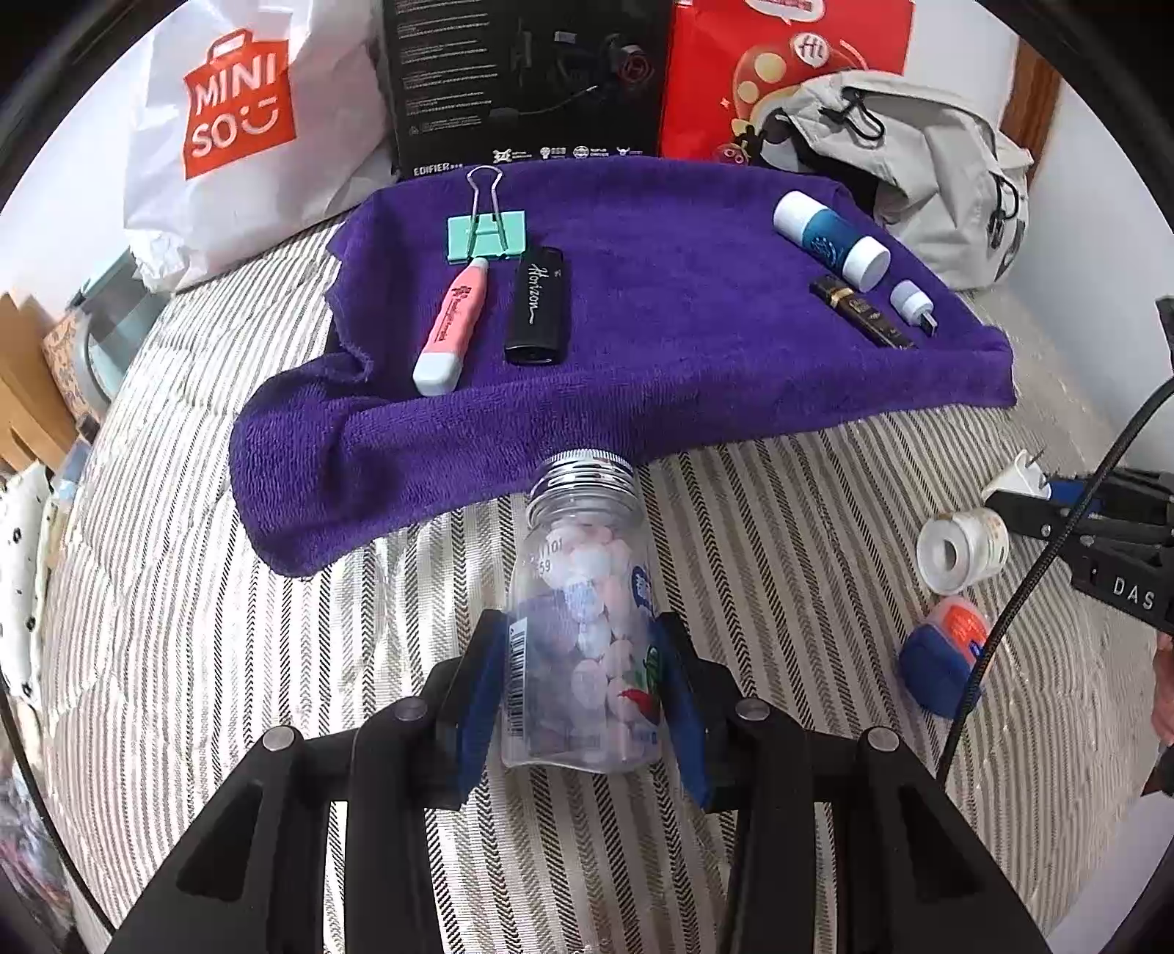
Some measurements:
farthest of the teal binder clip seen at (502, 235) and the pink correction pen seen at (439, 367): The teal binder clip.
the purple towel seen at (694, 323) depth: 188 millimeters.
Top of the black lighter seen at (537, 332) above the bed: 17 millimeters.
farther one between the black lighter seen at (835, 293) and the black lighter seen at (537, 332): The black lighter seen at (835, 293).
